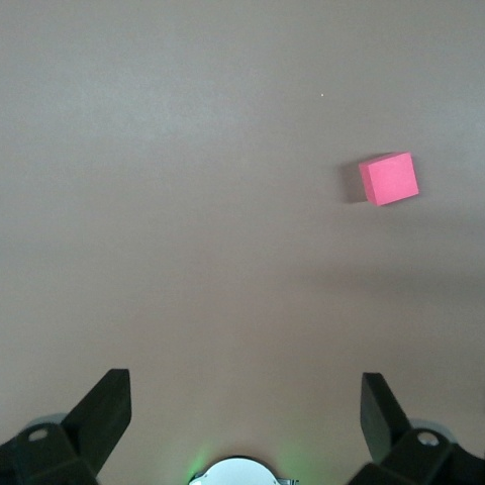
depth reading for the pink block - 533 mm
the pink block width (real) - 69 mm
